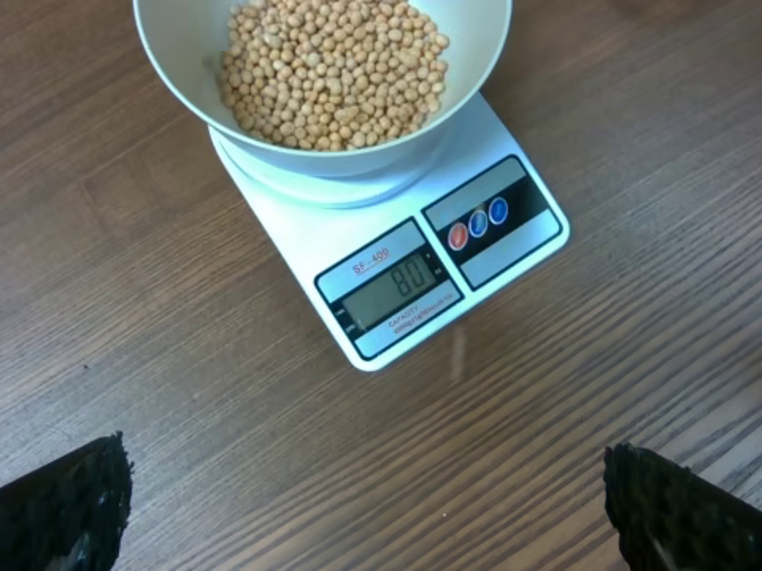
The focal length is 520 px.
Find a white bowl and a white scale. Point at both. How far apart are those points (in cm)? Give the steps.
White bowl: at (183, 24), depth ≈ 24.5 cm
White scale: at (448, 222), depth ≈ 29.5 cm
Difference across the image ≈ 16.0 cm
Depth difference = 29.5 - 24.5 = 5.0 cm
Straight-line distance = √(difference across the image² + depth difference²) = √(16.0² + 5.0²) = 16.8 cm
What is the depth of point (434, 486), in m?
0.29
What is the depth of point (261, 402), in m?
0.29
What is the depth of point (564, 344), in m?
0.31
